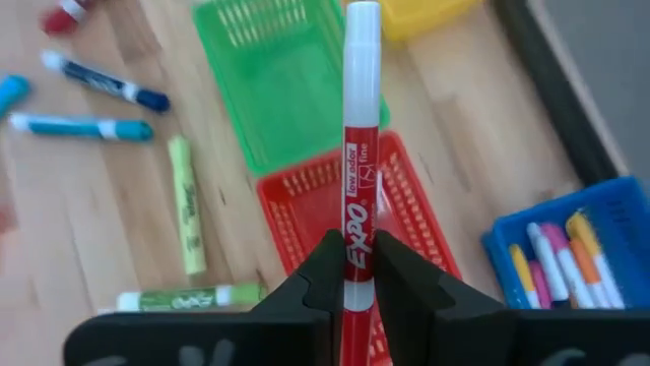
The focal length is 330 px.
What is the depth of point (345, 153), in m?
0.092
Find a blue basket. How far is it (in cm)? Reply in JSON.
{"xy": [612, 201], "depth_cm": 25.5}
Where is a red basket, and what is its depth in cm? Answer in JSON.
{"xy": [299, 192], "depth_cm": 28.5}
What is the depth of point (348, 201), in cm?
9.5
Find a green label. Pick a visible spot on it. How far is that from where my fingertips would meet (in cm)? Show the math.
Where the fingertips would meet: pixel (357, 241), depth ≈ 10.9 cm
Green label: pixel (197, 299), depth ≈ 26.8 cm
Ahead = object depth - fingertip depth = 26.8 - 10.9 = 15.9 cm
Right of the fingertips ≈ -11.6 cm
Down from the fingertips ≈ 7.5 cm
Total distance = sqrt(ahead^2 + right^2 + down^2) = sqrt(15.9^2 + (-11.6)^2 + 7.5^2) = 21.1 cm
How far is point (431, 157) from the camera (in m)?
0.302
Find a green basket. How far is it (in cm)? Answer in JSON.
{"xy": [271, 40], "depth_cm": 31.6}
